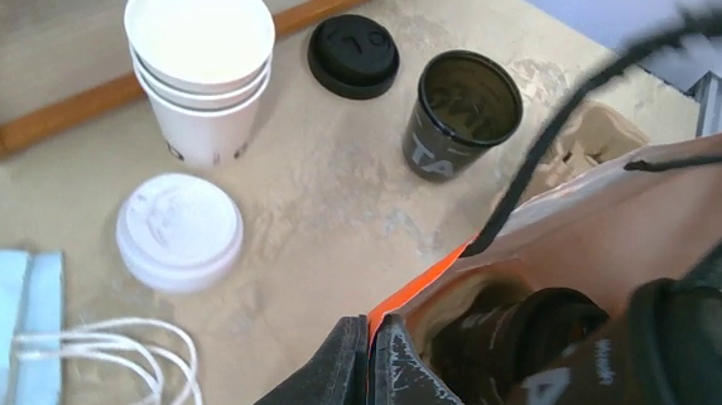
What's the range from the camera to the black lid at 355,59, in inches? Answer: It's roughly 19.9 in from the lens.
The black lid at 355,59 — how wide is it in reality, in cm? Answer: Just about 8.6 cm.
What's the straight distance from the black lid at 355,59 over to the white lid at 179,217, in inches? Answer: I'd say 8.7 in.
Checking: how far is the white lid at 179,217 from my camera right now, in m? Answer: The depth is 0.399 m.
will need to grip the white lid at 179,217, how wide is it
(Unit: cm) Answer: About 8.7 cm across.
